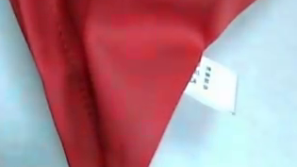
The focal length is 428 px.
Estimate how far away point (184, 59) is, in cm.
13.0
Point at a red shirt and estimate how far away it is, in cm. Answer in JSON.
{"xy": [142, 13], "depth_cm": 12.4}
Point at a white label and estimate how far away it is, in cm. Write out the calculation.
Position in the image: (212, 84)
Opposite edges: (207, 105), (227, 67)
Span in the image = √((227 − 207)² + (105 − 67)²) = 43 px
Actual span ≈ 1.4 cm
Depth = focal length × actual span / span in the image = 428 × 1.4 / 43 = 13.9 cm
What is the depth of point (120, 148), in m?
0.132
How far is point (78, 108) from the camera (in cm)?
13.6
